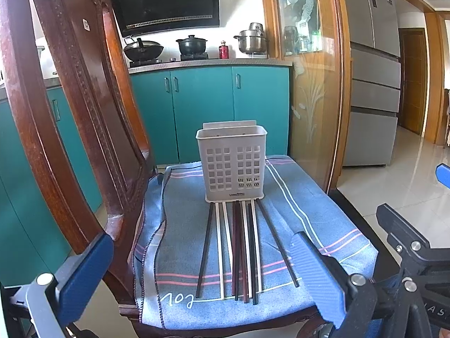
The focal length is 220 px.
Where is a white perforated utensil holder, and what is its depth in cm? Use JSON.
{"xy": [232, 153], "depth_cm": 42.1}
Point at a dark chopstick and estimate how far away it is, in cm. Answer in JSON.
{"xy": [265, 216], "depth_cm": 40.4}
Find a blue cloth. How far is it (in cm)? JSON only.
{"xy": [171, 227], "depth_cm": 39.3}
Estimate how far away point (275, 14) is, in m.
1.374
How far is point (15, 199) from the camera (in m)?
0.531
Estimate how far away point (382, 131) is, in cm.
126.1
